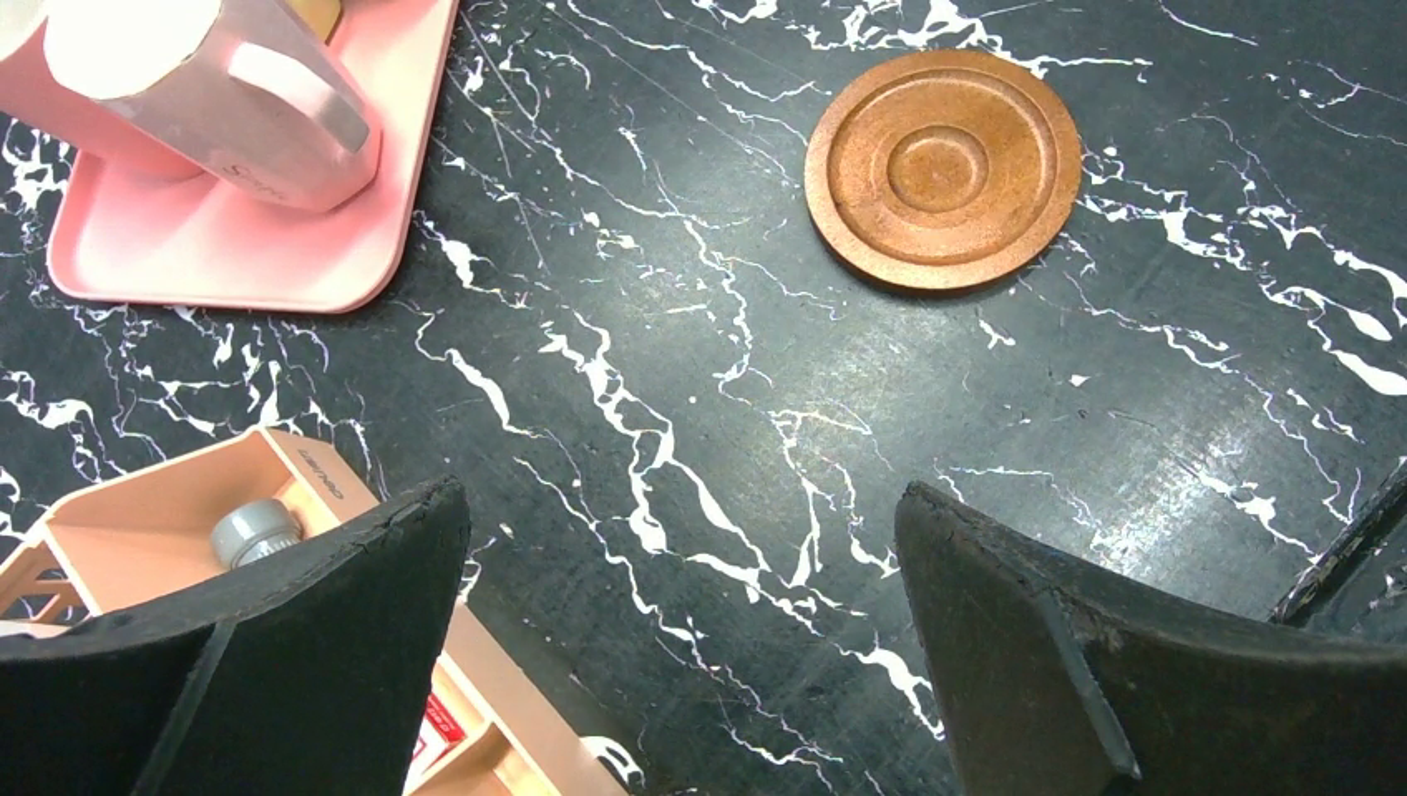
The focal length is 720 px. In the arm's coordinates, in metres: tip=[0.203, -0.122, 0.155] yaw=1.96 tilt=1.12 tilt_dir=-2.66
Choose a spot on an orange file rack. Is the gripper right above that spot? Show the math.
Orange file rack: pixel (166, 531)
Where the gripper would land: (754, 532)
Gap right in the picture ≈ -0.244 m
Gap up in the picture ≈ 0.001 m
Picture right, in the arm's axes = (cos(yaw), sin(yaw)) = (cos(1.96), sin(1.96)) = (-0.379, 0.925)
Picture up, in the arm's axes = (-sin(yaw), cos(yaw)) = (-0.925, -0.379)
Move = gap right × picture right + gap up × picture up = -0.244 × (-0.379, 0.925) + 0.001 × (-0.925, -0.379) = (0.092, -0.226) m
New position = tip + move = (0.203, -0.122) + (0.092, -0.226) = (0.295, -0.348) m
Distance to move = √(0.092² + (-0.226)²) = 0.244 m
Lined up (within 0.02 m)? 0.244 ≥ 0.02, so no
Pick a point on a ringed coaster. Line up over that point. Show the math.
Ringed coaster: pixel (943, 166)
Where the gripper would land: (754, 532)
Gap right in the picture ≈ 0.083 m
Gap up in the picture ≈ 0.149 m
Picture right, in the arm's axes = (cos(yaw), sin(yaw)) = (cos(1.96), sin(1.96)) = (-0.379, 0.925)
Picture up, in the arm's axes = (-sin(yaw), cos(yaw)) = (-0.925, -0.379)
Move = gap right × picture right + gap up × picture up = 0.083 × (-0.379, 0.925) + 0.149 × (-0.925, -0.379) = (-0.169, 0.020) m
New position = tip + move = (0.203, -0.122) + (-0.169, 0.020) = (0.034, -0.102) m
Distance to move = √((-0.169)² + 0.020²) = 0.170 m
Lined up already (within 0.02 m)? 0.170 ≥ 0.02, so no
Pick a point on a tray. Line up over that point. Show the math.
Tray: pixel (216, 266)
Where the gripper would land: (754, 532)
Gap right in the picture ≈ -0.283 m
Gap up in the picture ≈ 0.142 m
Picture right, in the arm's axes = (cos(yaw), sin(yaw)) = (cos(1.96), sin(1.96)) = (-0.379, 0.925)
Picture up, in the arm's axes = (-sin(yaw), cos(yaw)) = (-0.925, -0.379)
Move = gap right × picture right + gap up × picture up = -0.283 × (-0.379, 0.925) + 0.142 × (-0.925, -0.379) = (-0.024, -0.316) m
New position = tip + move = (0.203, -0.122) + (-0.024, -0.316) = (0.179, -0.438) m
Distance to move = √((-0.024)² + (-0.316)²) = 0.317 m
Lined up already (within 0.02 m)? 0.317 ≥ 0.02, so no
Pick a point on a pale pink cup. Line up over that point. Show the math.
Pale pink cup: pixel (216, 92)
Where the gripper would land: (754, 532)
Gap right in the picture ≈ -0.190 m
Gap up in the picture ≈ 0.160 m
Picture right, in the arm's axes = (cos(yaw), sin(yaw)) = (cos(1.96), sin(1.96)) = (-0.379, 0.925)
Picture up, in the arm's axes = (-sin(yaw), cos(yaw)) = (-0.925, -0.379)
Move = gap right × picture right + gap up × picture up = -0.190 × (-0.379, 0.925) + 0.160 × (-0.925, -0.379) = (-0.076, -0.236) m
New position = tip + move = (0.203, -0.122) + (-0.076, -0.236) = (0.127, -0.358) m
Distance to move = √((-0.076)² + (-0.236)²) = 0.248 m
Lined up already (within 0.02 m)? 0.248 ≥ 0.02, so no
